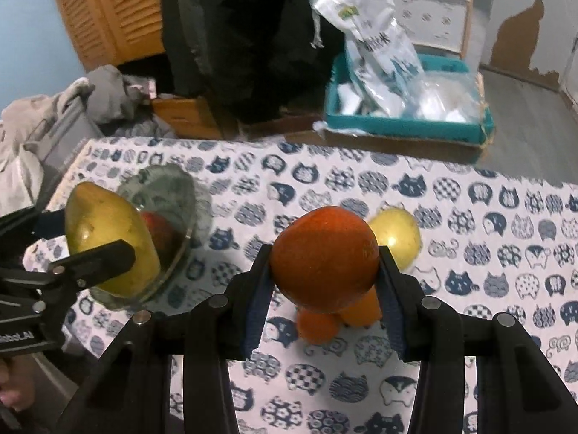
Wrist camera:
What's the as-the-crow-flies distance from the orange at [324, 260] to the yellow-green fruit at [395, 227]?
About 7.4 in.
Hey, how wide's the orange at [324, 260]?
About 1.7 in.
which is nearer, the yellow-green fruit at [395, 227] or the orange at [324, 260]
The orange.
